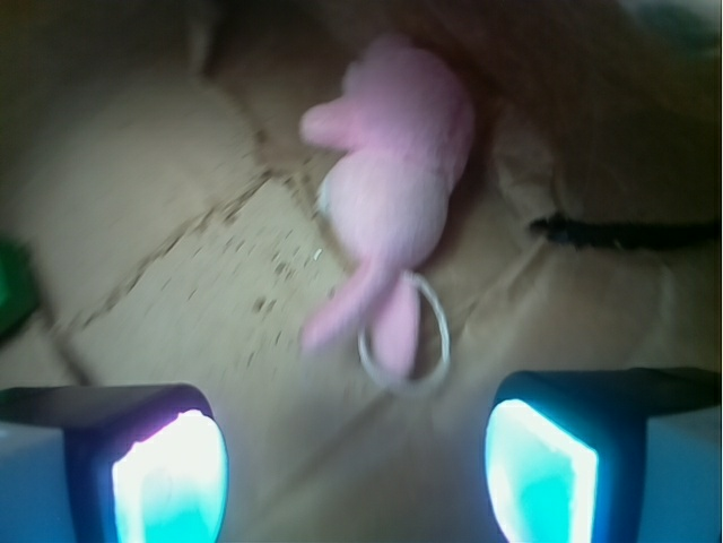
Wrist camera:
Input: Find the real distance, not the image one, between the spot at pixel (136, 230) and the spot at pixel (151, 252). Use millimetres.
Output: 12 millimeters
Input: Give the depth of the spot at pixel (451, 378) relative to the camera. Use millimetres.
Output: 136 millimeters
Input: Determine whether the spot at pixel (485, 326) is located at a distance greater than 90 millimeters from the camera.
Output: yes
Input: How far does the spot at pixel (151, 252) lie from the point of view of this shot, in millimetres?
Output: 147 millimeters
